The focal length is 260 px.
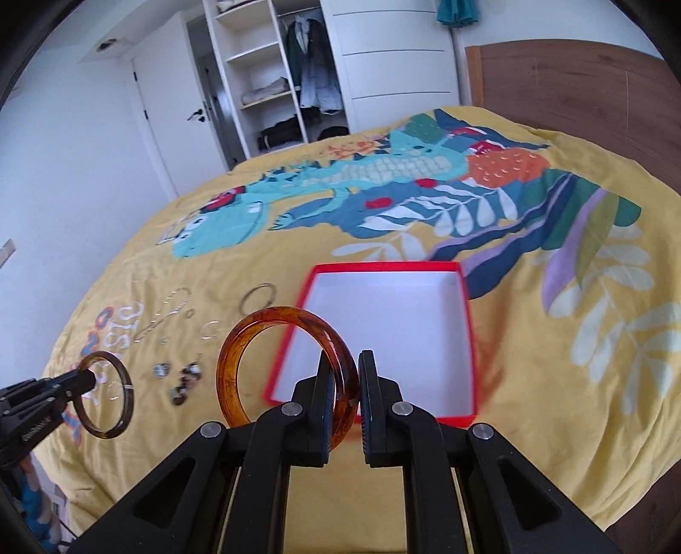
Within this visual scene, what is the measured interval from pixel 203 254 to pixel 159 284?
0.137 meters

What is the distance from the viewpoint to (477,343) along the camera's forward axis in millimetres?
269

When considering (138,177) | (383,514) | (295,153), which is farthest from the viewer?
(138,177)

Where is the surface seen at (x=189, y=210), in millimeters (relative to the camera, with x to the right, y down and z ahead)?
(-634, -323, 884)

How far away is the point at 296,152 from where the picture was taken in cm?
106.4

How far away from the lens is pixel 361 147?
929 millimetres

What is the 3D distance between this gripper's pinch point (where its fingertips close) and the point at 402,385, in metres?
0.156

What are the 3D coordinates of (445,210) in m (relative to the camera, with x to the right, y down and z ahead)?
(0.196, -0.159, 0.477)

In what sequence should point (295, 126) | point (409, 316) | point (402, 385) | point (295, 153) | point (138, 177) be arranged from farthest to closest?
point (138, 177)
point (295, 126)
point (295, 153)
point (409, 316)
point (402, 385)

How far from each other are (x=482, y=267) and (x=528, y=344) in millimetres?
143

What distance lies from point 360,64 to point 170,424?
172.4 centimetres

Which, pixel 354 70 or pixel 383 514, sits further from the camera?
pixel 354 70

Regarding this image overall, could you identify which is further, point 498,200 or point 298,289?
point 498,200

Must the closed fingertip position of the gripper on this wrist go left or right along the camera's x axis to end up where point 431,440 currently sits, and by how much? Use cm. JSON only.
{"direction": "right", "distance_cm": 2.2}

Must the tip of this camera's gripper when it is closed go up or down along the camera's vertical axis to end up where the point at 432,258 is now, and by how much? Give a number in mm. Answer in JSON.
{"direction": "up", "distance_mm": 86}

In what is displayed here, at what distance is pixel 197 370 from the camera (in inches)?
12.46

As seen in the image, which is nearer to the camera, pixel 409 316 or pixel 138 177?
pixel 409 316

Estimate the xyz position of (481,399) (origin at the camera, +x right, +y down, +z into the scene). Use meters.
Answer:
(0.132, 0.106, 0.217)

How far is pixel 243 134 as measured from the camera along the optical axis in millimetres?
1328

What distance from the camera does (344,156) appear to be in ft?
2.879

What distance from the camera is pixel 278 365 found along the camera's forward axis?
272mm

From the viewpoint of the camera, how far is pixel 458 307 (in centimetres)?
30.3

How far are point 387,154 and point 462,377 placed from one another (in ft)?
2.589

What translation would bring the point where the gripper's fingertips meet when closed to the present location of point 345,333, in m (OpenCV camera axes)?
(-0.003, 0.017, 0.197)

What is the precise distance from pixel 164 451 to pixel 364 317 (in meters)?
0.326

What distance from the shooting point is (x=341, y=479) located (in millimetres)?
195

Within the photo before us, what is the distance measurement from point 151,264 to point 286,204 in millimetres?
437
